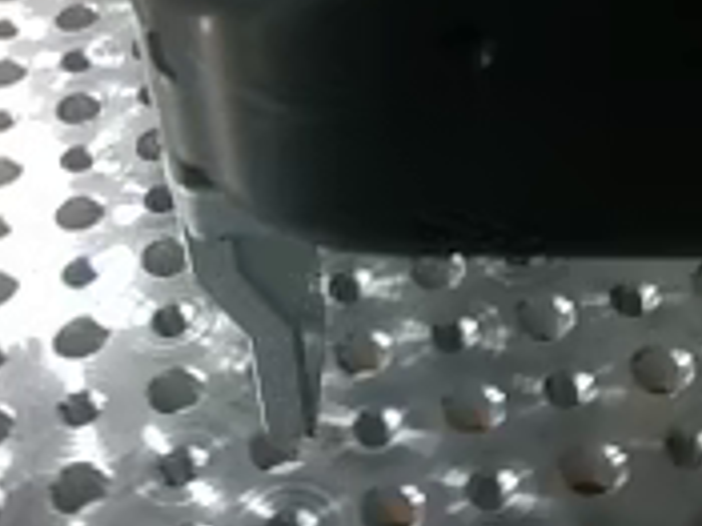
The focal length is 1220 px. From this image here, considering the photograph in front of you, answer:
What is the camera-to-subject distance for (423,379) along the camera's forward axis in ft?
0.593

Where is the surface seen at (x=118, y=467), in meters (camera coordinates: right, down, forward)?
(-0.033, 0.030, 0.178)

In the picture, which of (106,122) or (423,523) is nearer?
(423,523)

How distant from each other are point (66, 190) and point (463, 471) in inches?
3.64

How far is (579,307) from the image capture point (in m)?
0.186

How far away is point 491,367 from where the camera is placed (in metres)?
0.181

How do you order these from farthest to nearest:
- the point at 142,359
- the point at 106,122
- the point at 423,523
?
the point at 106,122, the point at 142,359, the point at 423,523

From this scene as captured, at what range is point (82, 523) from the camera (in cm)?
17.2

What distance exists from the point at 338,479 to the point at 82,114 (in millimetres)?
97

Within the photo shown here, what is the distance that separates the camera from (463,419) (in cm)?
17.5

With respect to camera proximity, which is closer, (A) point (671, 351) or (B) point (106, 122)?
(A) point (671, 351)

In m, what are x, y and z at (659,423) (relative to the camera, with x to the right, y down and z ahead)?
(0.044, 0.023, 0.169)

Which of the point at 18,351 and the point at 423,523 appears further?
the point at 18,351

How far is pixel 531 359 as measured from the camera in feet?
0.591

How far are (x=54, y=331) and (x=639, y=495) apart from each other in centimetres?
9.5

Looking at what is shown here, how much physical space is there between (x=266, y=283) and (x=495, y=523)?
49 mm

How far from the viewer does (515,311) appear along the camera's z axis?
0.187 m

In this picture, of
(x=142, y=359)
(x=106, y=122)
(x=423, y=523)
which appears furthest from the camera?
(x=106, y=122)

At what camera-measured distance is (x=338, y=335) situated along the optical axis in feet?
0.618

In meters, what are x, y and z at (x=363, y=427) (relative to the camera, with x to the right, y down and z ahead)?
(0.002, 0.024, 0.176)

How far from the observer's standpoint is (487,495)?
16.6 centimetres

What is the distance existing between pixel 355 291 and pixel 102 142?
2.43 inches
